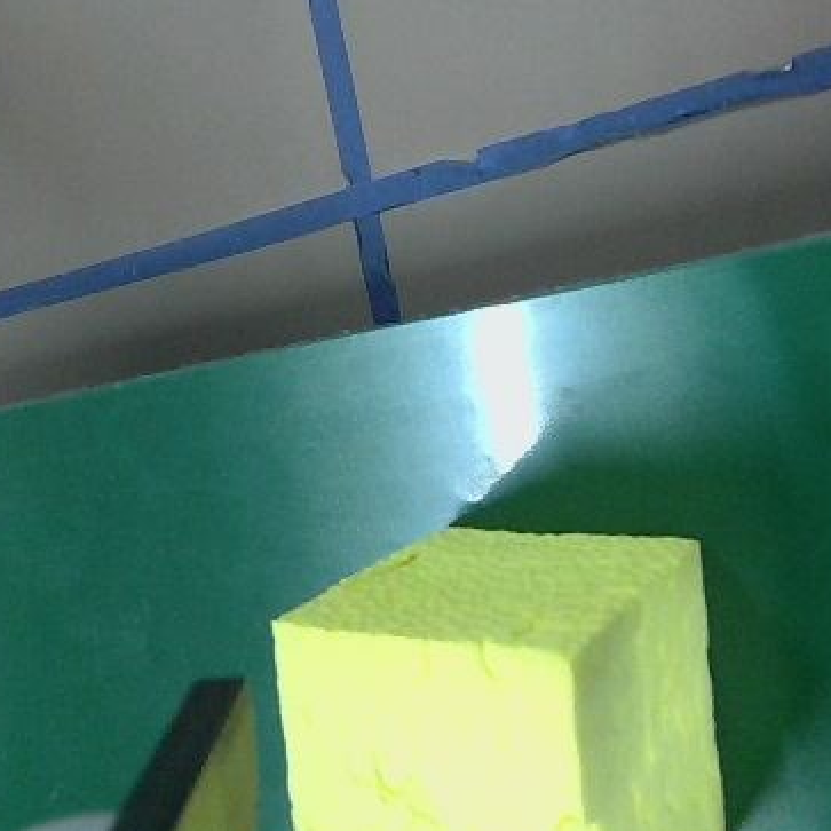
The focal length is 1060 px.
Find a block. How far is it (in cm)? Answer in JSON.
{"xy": [497, 699], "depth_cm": 16.0}
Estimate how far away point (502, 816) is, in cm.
16.1
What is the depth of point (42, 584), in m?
0.303
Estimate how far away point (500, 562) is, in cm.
20.5
